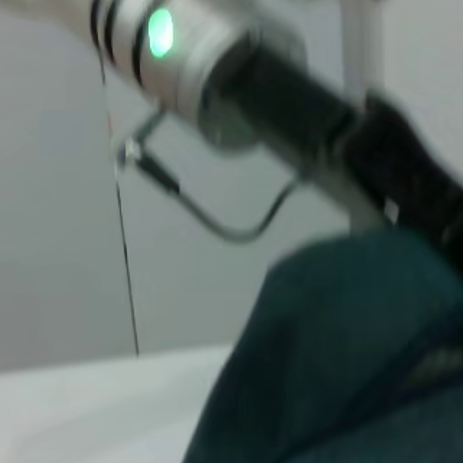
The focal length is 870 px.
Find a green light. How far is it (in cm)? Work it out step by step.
Location: (159, 29)
Edge pixels: (160, 7), (160, 58)
Size in pixels = 58 - 7 = 51 px
True size: about 2.4 cm
Distance from the camera = focal length * true size / size in pixels = 870 * 2.4 / 51 = 40.9 cm
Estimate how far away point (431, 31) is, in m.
1.034
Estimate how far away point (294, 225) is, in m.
1.307
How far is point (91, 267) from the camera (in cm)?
132.6
